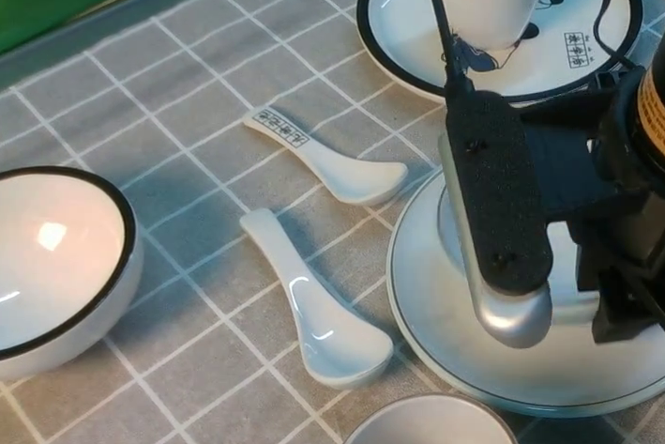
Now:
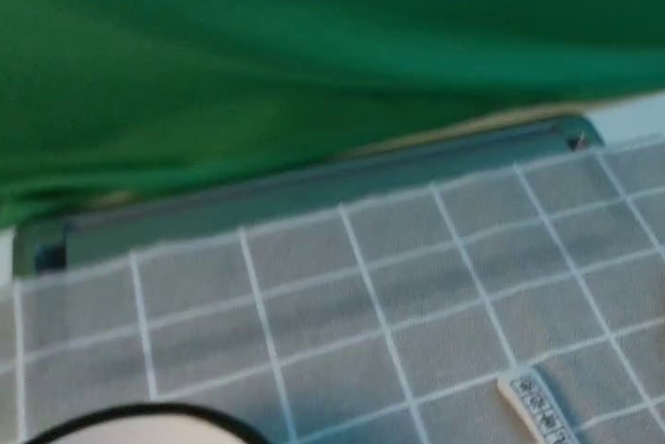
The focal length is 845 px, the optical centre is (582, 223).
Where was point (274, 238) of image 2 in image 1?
[42, 85]
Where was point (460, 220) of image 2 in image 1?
[183, 34]
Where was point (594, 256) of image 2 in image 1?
[293, 29]
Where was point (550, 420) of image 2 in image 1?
[286, 129]
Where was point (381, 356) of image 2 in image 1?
[152, 131]
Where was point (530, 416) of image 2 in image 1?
[271, 131]
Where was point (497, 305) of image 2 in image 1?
[229, 78]
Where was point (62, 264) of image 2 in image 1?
out of view
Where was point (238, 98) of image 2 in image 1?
out of view
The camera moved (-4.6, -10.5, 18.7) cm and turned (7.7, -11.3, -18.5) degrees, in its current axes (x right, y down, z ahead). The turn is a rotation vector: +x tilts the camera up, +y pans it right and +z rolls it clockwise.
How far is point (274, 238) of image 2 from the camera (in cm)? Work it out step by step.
Same point in image 1: (42, 85)
Lens distortion: small
Without the rotation = (42, 85) rotated by (-7.7, 11.3, 18.5) degrees = (304, 85)
Parallax in y = 85 - 238 = -153 px
Pixels from centre = 85 - 223 = -138 px
Depth = (focal length · move down - pixels from centre · move ahead) / parallax = (845 · (-10.5) - (-138) · 18.7) / (-153) = (-8872.5 - (-2580.6)) / (-153) = -6291.9 / (-153) = 41.1 cm
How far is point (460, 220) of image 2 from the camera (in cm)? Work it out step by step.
Same point in image 1: (183, 34)
Lens distortion: small
Without the rotation = (183, 34) rotated by (-7.7, 11.3, 18.5) degrees = (431, 76)
Parallax in y = 76 - 220 = -144 px
Pixels from centre = 76 - 223 = -147 px
Depth = (focal length · move down - pixels from centre · move ahead) / parallax = (845 · (-10.5) - (-147) · 18.7) / (-144) = (-8872.5 - (-2748.9)) / (-144) = -6123.6 / (-144) = 42.5 cm
